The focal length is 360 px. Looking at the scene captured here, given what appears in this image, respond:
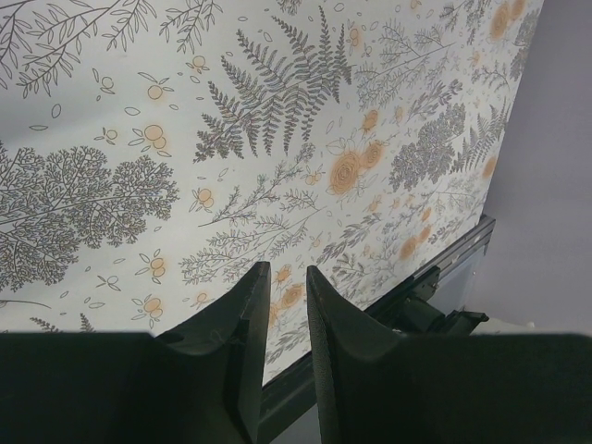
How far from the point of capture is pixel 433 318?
0.548 meters

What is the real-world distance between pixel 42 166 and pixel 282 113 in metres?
0.164

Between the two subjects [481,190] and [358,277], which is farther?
[481,190]

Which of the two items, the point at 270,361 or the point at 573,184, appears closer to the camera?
the point at 270,361

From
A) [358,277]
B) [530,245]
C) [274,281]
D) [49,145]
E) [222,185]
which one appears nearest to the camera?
[49,145]

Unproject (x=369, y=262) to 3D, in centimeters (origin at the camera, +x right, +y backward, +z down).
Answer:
(10.4, -46.9, 4.8)

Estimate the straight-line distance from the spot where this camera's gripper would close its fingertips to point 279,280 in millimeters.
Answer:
220

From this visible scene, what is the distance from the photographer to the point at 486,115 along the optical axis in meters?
0.505

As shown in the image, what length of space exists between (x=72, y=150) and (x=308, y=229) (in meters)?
0.219

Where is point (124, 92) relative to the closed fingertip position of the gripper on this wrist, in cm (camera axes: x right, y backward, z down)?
(-9.2, -5.4, -9.3)

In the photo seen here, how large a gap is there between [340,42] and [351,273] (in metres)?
0.265

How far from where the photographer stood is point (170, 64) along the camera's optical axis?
0.213 m

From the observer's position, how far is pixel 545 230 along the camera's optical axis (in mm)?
648

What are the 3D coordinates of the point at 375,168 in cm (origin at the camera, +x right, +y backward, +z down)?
(9.3, -39.0, -6.1)

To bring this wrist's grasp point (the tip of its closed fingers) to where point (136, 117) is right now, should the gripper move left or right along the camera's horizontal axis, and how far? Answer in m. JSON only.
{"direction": "left", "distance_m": 0.089}

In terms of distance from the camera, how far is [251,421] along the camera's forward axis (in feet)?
0.267

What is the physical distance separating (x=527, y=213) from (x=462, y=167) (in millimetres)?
230

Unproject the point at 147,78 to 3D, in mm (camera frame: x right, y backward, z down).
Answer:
(-82, -208, -85)

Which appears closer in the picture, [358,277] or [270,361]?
[270,361]

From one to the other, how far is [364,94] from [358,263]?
0.207 metres

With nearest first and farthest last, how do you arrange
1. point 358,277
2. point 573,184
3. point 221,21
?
point 221,21, point 358,277, point 573,184

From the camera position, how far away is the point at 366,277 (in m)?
0.483

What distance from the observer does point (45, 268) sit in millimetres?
216

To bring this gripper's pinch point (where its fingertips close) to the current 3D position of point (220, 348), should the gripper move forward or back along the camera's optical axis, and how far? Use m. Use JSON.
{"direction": "back", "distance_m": 0.089}

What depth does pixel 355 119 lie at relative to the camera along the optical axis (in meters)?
0.337

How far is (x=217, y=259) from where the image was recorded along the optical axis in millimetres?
302

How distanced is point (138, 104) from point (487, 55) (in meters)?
0.425
